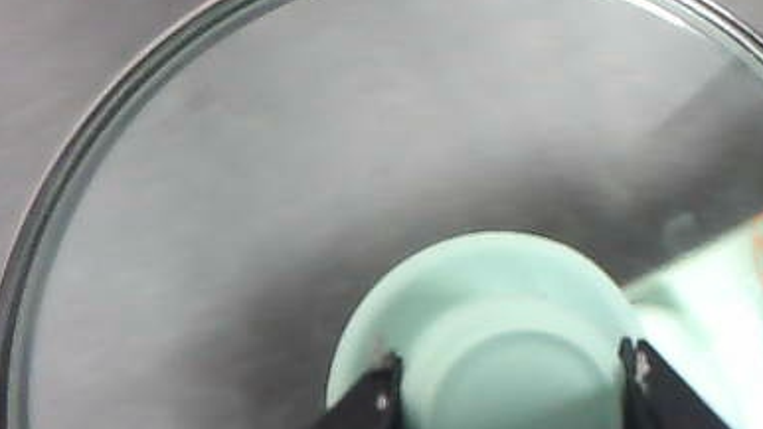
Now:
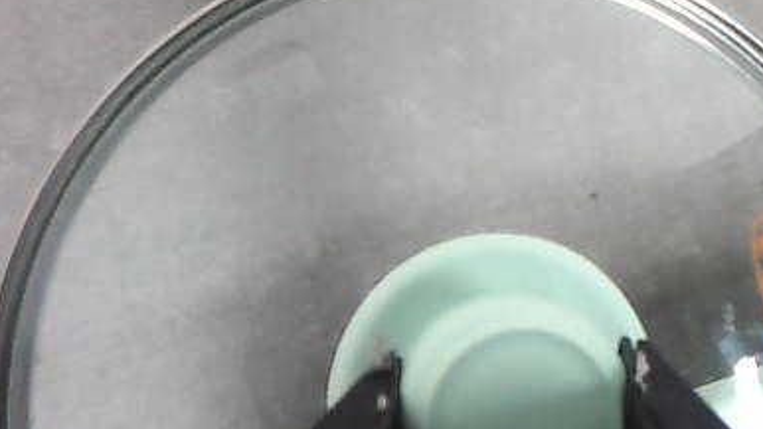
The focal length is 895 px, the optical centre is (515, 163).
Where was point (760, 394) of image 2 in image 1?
hidden
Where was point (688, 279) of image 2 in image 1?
hidden
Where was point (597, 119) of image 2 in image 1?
[369, 94]
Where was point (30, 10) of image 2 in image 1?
out of view
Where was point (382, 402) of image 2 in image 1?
on the gripper
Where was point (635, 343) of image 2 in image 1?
on the gripper
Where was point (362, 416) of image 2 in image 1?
on the gripper
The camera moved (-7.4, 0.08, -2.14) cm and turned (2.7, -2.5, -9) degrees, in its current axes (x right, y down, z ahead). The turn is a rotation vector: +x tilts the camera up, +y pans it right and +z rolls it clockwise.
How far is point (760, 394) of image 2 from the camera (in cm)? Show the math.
Match in image 1: hidden, so can't triangulate
Depth ≈ 16.5 cm
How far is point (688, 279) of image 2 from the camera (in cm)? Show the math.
Match in image 1: hidden, so can't triangulate
Depth ≈ 37.2 cm
